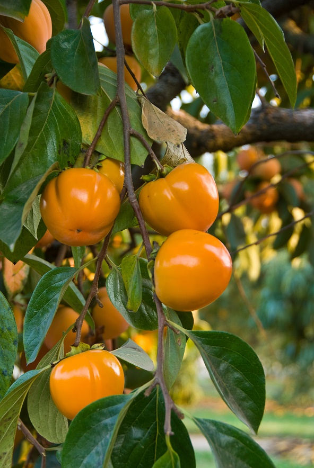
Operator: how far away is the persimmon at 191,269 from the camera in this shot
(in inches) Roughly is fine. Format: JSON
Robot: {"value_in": 25}
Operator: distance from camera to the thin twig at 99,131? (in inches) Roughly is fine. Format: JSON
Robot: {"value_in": 29}
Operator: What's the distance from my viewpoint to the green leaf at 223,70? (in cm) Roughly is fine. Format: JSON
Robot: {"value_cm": 74}
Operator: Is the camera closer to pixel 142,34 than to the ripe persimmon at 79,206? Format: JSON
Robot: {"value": false}
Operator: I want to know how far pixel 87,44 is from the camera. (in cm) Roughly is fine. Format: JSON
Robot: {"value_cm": 76}
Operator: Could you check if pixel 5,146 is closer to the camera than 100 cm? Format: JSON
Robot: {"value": true}
